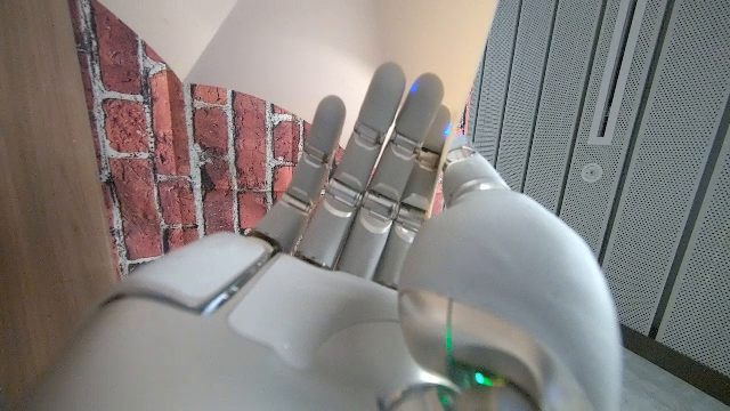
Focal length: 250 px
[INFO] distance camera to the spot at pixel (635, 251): 93.8 centimetres
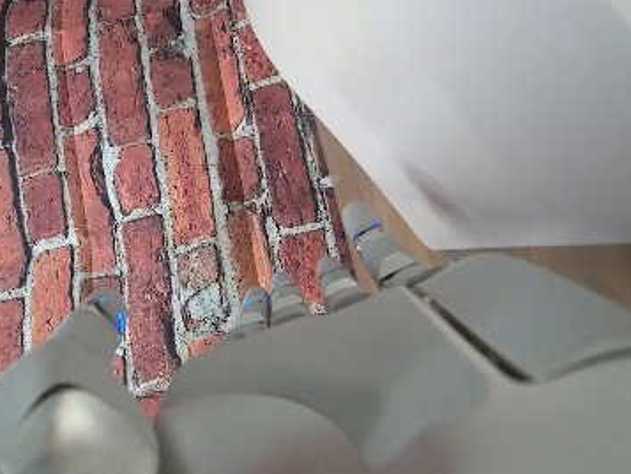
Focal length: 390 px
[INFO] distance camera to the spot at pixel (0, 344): 44.2 centimetres
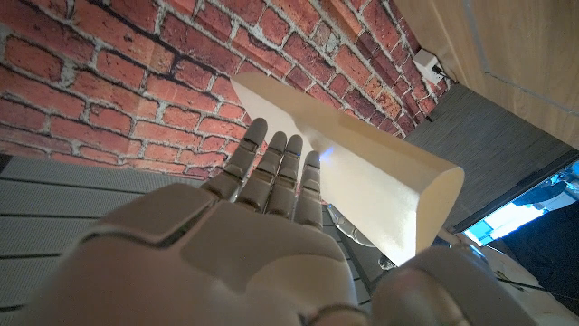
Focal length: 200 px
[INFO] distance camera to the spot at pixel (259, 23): 52.9 centimetres
